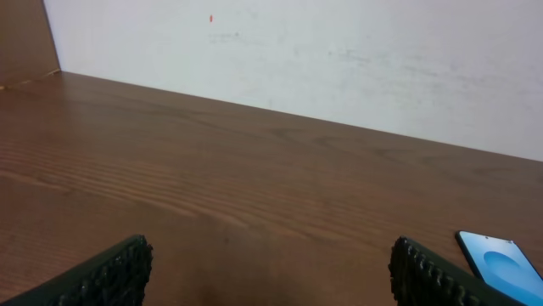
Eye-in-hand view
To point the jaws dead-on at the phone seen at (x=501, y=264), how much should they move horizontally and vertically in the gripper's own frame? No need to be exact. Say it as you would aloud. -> Right by twenty-seven centimetres and down by eighteen centimetres
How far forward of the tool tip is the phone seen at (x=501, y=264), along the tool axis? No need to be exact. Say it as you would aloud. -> Sixteen centimetres
